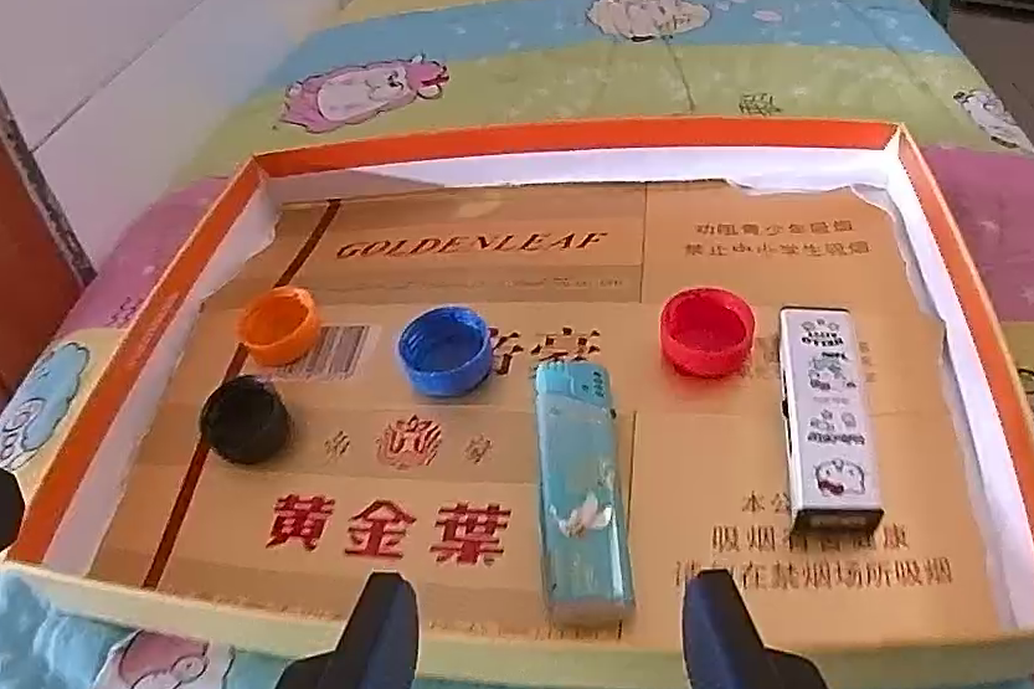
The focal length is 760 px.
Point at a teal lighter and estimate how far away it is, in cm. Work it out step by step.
Location: (586, 490)
Edge pixels: (538, 495), (618, 490)
Size in the image = sqrt((618 - 538)^2 + (495 - 490)^2) = 80 px
Physical size: about 2.2 cm
Depth = focal length * physical size / size in the image = 760 * 2.2 / 80 = 20.9 cm
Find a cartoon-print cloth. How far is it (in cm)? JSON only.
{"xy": [689, 50], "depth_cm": 43.3}
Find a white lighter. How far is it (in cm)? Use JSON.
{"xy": [828, 418], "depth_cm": 21.2}
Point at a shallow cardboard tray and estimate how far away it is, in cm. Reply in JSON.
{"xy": [987, 323], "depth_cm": 20.6}
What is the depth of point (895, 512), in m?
0.20
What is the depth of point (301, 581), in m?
0.21
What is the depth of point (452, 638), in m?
0.16
